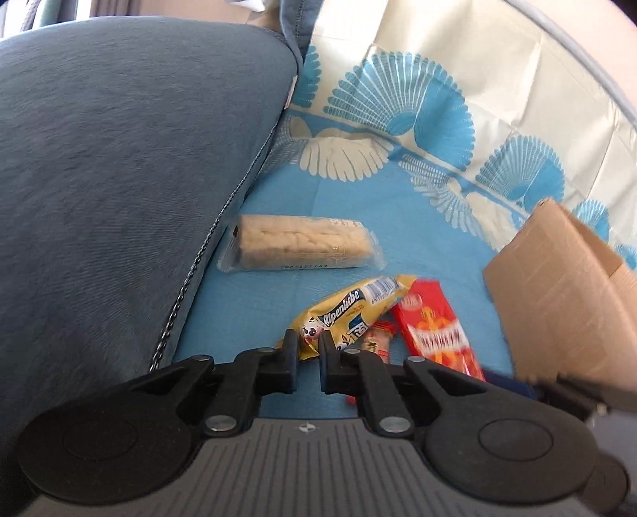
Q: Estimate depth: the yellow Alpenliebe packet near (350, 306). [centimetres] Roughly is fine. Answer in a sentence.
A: The depth is 17 cm.
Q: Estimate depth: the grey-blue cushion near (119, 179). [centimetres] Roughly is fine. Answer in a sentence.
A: The depth is 7 cm.
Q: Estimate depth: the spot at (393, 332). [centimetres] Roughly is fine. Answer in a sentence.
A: The depth is 21 cm.
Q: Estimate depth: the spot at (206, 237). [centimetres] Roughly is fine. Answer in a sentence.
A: The depth is 18 cm.
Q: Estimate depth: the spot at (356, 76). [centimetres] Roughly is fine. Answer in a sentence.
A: The depth is 37 cm.
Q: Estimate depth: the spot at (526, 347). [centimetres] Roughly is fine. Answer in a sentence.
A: The depth is 22 cm.
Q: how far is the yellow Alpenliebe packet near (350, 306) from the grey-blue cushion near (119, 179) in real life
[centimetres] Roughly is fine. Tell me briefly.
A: Close to 14 cm.
